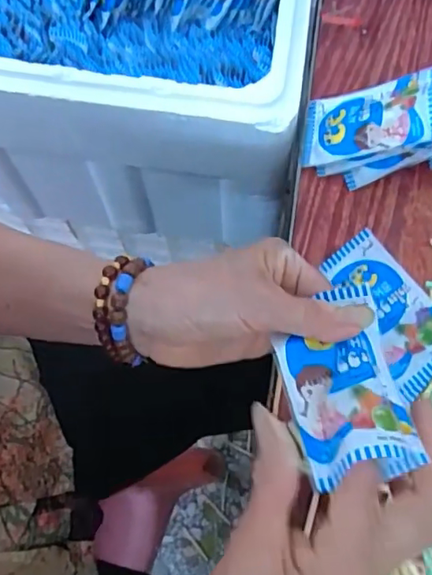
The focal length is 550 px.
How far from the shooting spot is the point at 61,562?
382 mm

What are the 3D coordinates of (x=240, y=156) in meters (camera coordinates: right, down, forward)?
(0.022, -0.112, 0.467)

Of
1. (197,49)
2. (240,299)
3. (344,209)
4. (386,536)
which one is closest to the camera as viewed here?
(386,536)

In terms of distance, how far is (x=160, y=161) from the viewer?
49.2cm

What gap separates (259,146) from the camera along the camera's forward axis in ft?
1.474

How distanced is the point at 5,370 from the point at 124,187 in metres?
0.200

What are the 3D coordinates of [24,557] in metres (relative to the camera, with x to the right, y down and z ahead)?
(-0.117, 0.166, 0.356)

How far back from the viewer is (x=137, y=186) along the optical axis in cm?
52.9

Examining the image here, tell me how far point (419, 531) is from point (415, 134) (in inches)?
10.43

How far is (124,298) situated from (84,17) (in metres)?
0.460

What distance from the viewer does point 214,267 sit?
29.6cm

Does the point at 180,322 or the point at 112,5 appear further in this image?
the point at 112,5

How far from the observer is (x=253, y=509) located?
24.8cm

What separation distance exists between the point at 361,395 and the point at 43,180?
0.411 metres

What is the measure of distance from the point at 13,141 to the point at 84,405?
247 mm

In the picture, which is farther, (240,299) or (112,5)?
(112,5)

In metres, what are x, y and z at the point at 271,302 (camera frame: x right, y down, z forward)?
(0.029, 0.007, 0.283)

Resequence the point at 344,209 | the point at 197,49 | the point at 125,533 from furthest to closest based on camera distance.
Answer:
the point at 197,49 > the point at 125,533 > the point at 344,209

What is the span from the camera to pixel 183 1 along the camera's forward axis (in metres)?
0.585

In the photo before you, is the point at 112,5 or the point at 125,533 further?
the point at 112,5

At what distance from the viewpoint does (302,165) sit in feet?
1.399

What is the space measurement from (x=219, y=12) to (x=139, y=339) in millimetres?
437

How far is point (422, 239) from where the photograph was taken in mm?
404
